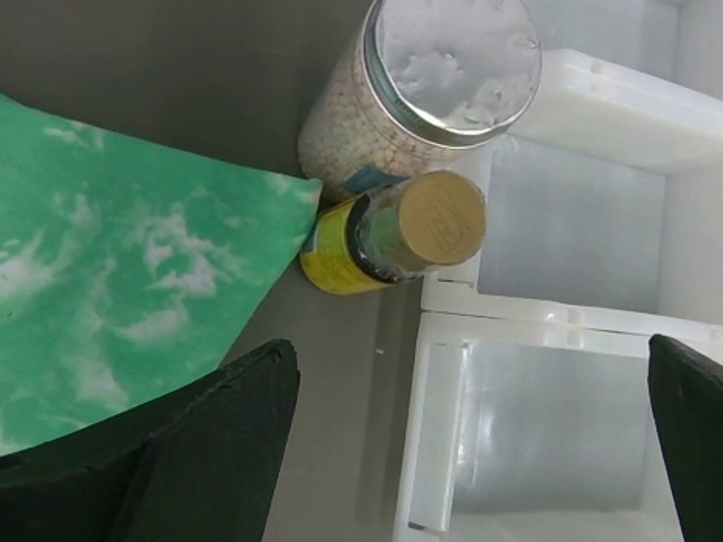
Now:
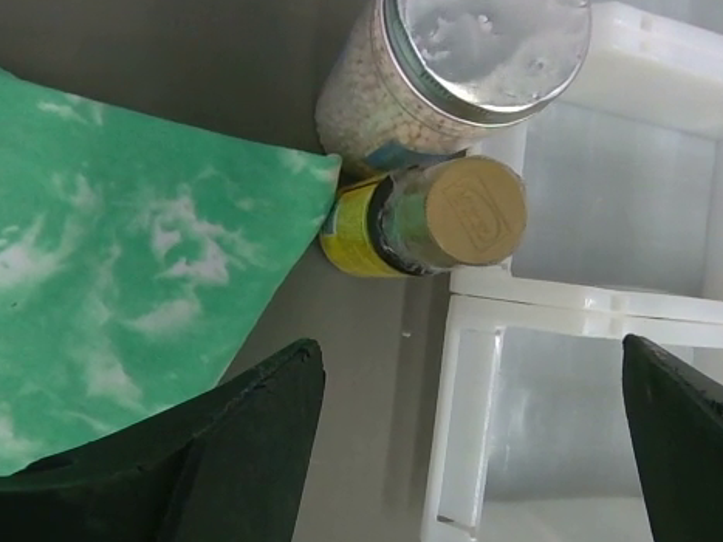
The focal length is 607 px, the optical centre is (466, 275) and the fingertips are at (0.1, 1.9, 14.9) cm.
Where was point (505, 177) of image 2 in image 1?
[468, 189]
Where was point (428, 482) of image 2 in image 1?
[399, 490]
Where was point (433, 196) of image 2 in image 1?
[405, 204]
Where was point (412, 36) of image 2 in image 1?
[388, 69]
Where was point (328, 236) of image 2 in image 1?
[309, 254]
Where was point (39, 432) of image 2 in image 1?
[27, 436]
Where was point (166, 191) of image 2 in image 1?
[160, 209]
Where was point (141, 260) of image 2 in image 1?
[134, 273]
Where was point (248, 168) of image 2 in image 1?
[237, 189]
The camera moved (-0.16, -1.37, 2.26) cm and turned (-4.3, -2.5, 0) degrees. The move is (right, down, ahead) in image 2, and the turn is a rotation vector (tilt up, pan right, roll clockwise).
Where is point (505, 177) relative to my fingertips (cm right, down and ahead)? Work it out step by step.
In image 1: (468, 189)
Lens distortion: small
Without the rotation = (468, 189) rotated by (4.3, 2.5, 0) degrees = (495, 142)
Parallax in y = 142 - 177 = -35 px
Pixels from centre = 142 - 275 = -133 px
Depth = (focal length × move down - pixels from centre × move ahead) / parallax = (607 × (-1.37) - (-133) × 2.26) / (-35) = (-831.59 - (-300.58)) / (-35) = -531.01 / (-35) = 15.2 cm
Right of the camera = (x - centre x) × depth / focal length = (505 - 466) × 15.2 / 607 = 1.0 cm
Down from the camera = (y - centre y) × depth / focal length = (177 - 275) × 15.2 / 607 = -2.5 cm
Offset = (right, down, depth) - fingertips = (1.0, -2.5, 15.2) - (0.1, 1.9, 14.9) = (0.9, -4.4, 0.3) cm
Between the fingers? no
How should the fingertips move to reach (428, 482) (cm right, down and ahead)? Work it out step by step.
In image 1: (399, 490)
Lens distortion: small
Without the rotation = (399, 490) rotated by (4.3, 2.5, 0) degrees = (427, 439)
Parallax in y = 439 - 482 = -43 px
Pixels from centre = 439 - 275 = 164 px
Depth = (focal length × move down - pixels from centre × move ahead) / parallax = (607 × (-1.37) - 164 × 2.26) / (-43) = (-831.59 - 370.64) / (-43) = -1202.23 / (-43) = 28.0 cm
Right of the camera = (x - centre x) × depth / focal length = (428 - 466) × 28.0 / 607 = -1.8 cm
Down from the camera = (y - centre y) × depth / focal length = (482 - 275) × 28.0 / 607 = 9.5 cm
Offset = (right, down, depth) - fingertips = (-1.8, 9.5, 28.0) - (0.1, 1.9, 14.9) = (-1.9, 7.6, 13.1) cm
Between the fingers? no
